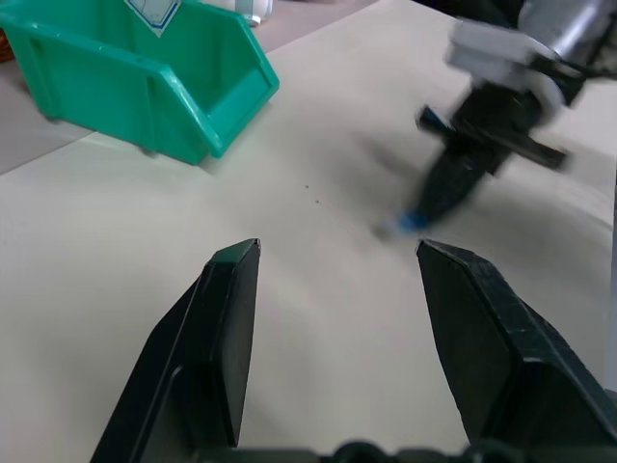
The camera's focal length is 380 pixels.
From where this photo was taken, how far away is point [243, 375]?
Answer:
7.7 centimetres.
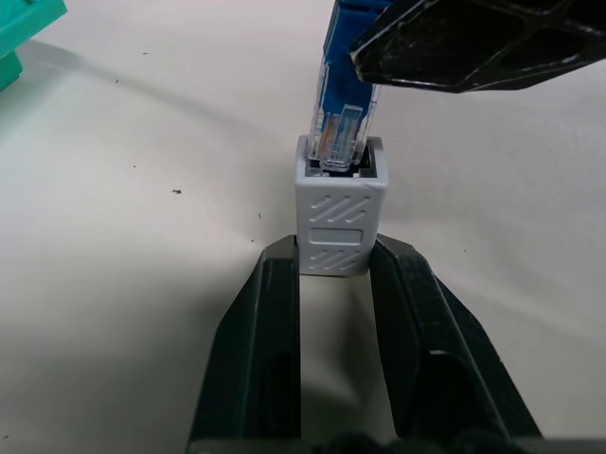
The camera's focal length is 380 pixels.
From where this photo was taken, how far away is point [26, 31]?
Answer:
13.7 centimetres.
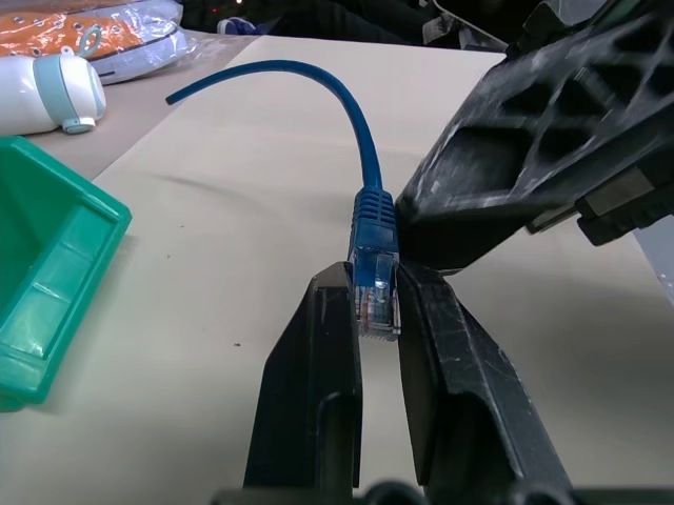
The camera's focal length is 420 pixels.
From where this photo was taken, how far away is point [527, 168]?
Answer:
7.7 centimetres.
